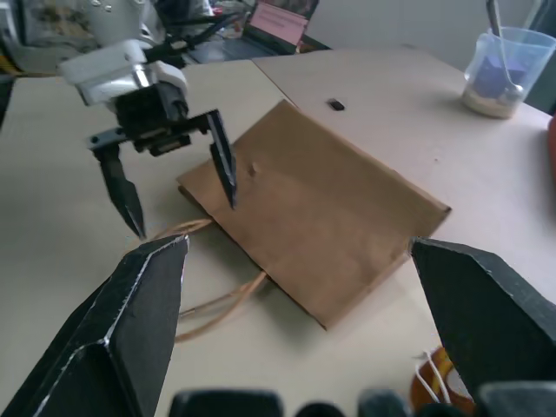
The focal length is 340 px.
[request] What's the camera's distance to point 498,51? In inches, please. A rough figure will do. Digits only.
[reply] 21
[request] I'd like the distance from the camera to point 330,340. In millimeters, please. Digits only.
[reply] 249
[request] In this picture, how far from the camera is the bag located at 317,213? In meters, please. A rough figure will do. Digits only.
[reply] 0.31
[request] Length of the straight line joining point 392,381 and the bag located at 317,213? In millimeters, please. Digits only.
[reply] 143
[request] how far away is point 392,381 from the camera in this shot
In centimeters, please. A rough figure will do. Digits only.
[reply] 23
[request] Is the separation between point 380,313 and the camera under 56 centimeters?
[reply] yes
